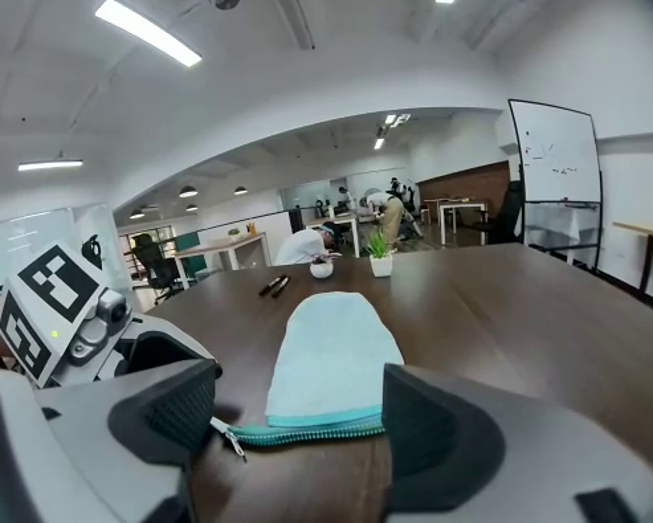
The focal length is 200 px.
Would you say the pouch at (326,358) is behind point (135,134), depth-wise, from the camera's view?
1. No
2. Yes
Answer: 1
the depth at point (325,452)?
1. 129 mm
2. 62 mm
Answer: 1
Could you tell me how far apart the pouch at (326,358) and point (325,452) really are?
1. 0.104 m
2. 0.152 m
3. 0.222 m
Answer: 1
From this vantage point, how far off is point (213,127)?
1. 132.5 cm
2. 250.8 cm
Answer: 2
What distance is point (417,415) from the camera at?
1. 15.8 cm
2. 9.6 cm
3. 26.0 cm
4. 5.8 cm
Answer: 4
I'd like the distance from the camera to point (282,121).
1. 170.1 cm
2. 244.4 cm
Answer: 2
